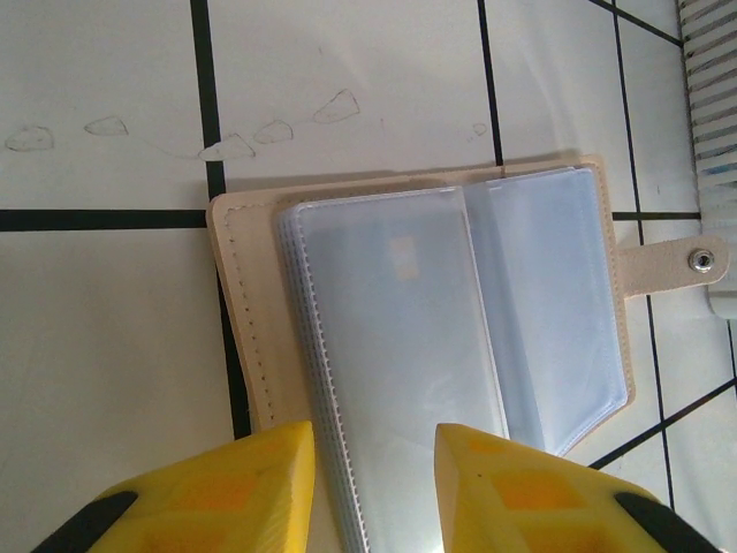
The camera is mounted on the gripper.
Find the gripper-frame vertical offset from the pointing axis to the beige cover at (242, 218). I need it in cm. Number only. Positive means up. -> 4.1
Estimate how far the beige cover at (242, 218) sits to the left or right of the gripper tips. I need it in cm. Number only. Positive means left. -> 2.8
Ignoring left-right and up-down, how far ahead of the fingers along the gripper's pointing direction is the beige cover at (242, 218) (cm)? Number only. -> 2.3
